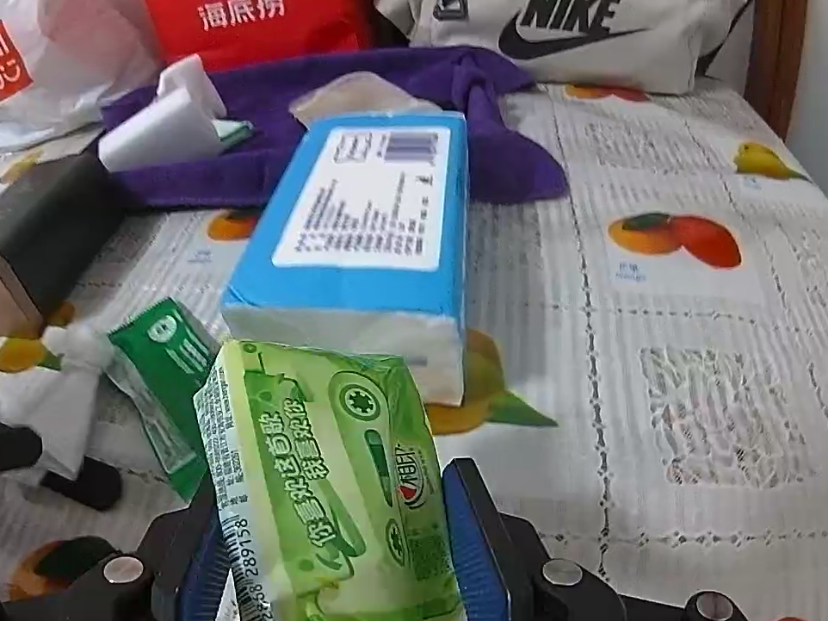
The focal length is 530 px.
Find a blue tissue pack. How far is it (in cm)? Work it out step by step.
Pixel: (354, 259)
Edge pixels: (244, 254), (464, 259)
Apparent span = √((464 − 244)² + (259 − 254)²) = 220 px
Physical span ≈ 8.8 cm
Depth = focal length × physical span / apparent span = 530 × 8.8 / 220 = 21.2 cm
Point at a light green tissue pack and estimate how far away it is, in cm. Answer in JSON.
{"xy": [324, 469], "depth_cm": 10.1}
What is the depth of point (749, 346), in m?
0.204
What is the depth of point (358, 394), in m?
0.115
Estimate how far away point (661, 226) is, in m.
0.272
